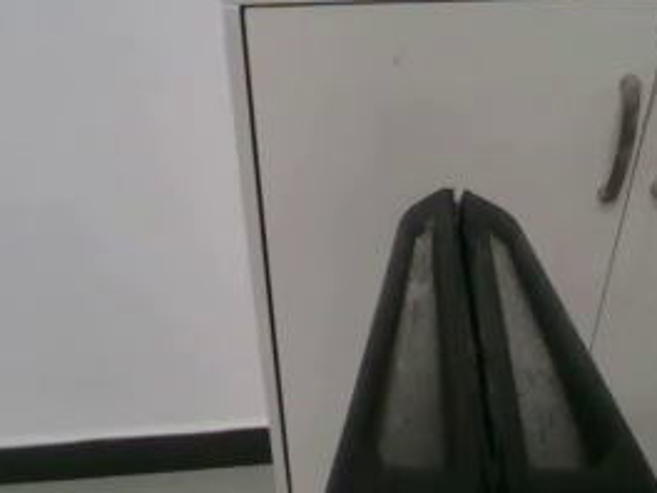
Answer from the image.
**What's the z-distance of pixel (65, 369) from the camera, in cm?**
105.0

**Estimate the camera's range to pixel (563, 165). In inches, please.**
21.5

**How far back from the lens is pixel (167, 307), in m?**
1.000

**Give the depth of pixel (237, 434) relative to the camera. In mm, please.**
1141

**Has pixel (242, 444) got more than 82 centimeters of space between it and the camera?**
Yes.

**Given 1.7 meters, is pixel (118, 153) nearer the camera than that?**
Yes.

